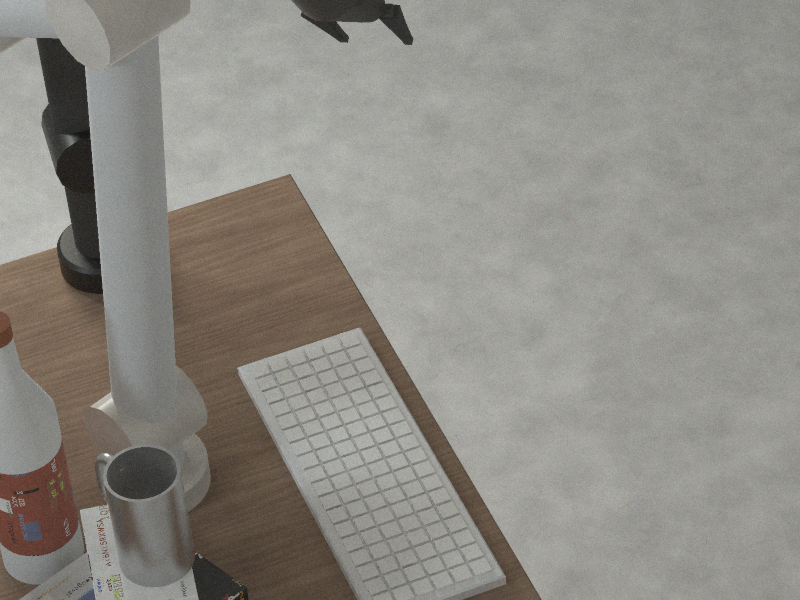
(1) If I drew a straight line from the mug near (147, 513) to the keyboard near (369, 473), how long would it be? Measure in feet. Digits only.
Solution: 1.2
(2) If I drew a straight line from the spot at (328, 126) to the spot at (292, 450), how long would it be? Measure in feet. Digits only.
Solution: 4.5
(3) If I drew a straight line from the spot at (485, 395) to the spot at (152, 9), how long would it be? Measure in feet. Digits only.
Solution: 4.8
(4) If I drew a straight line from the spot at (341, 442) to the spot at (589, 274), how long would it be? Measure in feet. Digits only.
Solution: 3.7
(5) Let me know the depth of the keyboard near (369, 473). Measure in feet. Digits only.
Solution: 8.8
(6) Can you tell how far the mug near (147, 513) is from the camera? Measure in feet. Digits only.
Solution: 7.8
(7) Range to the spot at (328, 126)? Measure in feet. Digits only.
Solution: 13.2
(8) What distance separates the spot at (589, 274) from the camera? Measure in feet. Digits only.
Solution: 12.4
